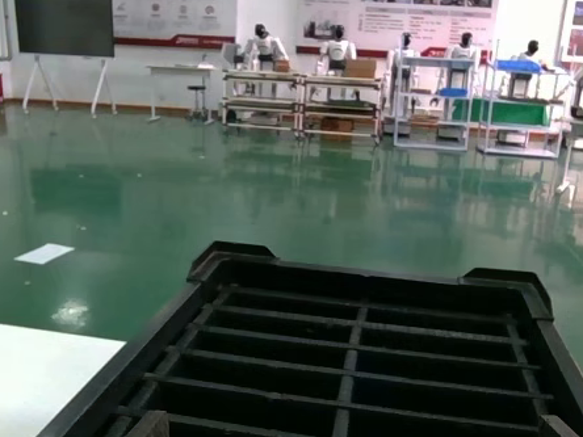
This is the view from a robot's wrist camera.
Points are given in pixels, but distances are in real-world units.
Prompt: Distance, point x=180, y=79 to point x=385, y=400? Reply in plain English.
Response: 6.52 metres

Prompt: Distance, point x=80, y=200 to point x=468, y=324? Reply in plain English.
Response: 3.50 metres

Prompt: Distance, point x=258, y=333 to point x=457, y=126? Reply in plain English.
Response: 5.61 metres

